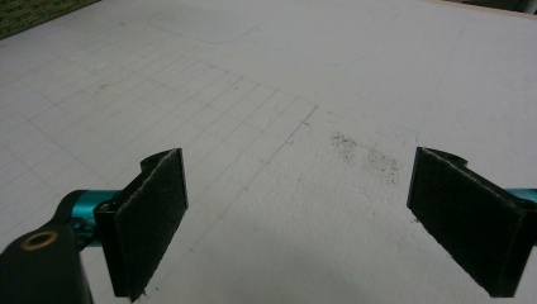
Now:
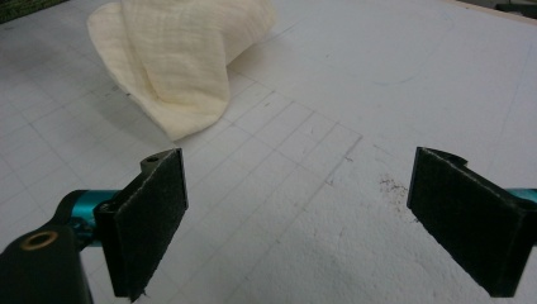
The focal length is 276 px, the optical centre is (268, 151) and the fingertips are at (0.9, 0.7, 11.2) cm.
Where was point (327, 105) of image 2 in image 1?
[288, 84]
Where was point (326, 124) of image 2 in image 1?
[287, 99]
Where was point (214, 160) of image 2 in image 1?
[192, 134]
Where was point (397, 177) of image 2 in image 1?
[346, 134]
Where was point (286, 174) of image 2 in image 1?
[253, 139]
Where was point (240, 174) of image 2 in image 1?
[213, 142]
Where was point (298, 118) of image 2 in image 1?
[263, 96]
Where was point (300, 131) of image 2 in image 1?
[265, 106]
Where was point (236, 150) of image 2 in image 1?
[210, 125]
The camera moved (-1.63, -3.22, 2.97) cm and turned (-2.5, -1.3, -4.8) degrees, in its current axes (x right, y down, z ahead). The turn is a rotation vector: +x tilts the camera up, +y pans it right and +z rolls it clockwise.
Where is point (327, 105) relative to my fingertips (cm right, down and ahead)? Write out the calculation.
In image 1: (288, 84)
Lens distortion: small
Without the rotation = (288, 84) rotated by (2.5, 1.3, 4.8) degrees = (301, 73)
Parallax in y = 73 - 105 = -32 px
Pixels from centre = 73 - 151 = -78 px
Depth = (focal length × move down - pixels from centre × move ahead) / parallax = (276 × (-3.22) - (-78) × 2.97) / (-32) = (-888.72 - (-231.66)) / (-32) = -657.06 / (-32) = 20.5 cm
Right of the camera = (x - centre x) × depth / focal length = (327 - 268) × 20.5 / 276 = 4.4 cm
Down from the camera = (y - centre y) × depth / focal length = (105 - 151) × 20.5 / 276 = -3.4 cm
From the fingertips = (right, down, depth) - fingertips = (4.4, -3.4, 20.5) - (0.9, 0.7, 11.2) = (3.5, -4.1, 9.3) cm
Is that point where the fingertips would close? no
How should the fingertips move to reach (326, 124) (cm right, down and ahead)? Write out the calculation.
In image 1: (287, 99)
Lens distortion: small
Without the rotation = (287, 99) rotated by (2.5, 1.3, 4.8) degrees = (298, 88)
Parallax in y = 88 - 124 = -36 px
Pixels from centre = 88 - 151 = -63 px
Depth = (focal length × move down - pixels from centre × move ahead) / parallax = (276 × (-3.22) - (-63) × 2.97) / (-36) = (-888.72 - (-187.11)) / (-36) = -701.61 / (-36) = 19.5 cm
Right of the camera = (x - centre x) × depth / focal length = (326 - 268) × 19.5 / 276 = 4.1 cm
Down from the camera = (y - centre y) × depth / focal length = (124 - 151) × 19.5 / 276 = -1.9 cm
From the fingertips = (right, down, depth) - fingertips = (4.1, -1.9, 19.5) - (0.9, 0.7, 11.2) = (3.2, -2.6, 8.3) cm
Is that point where the fingertips would close? no
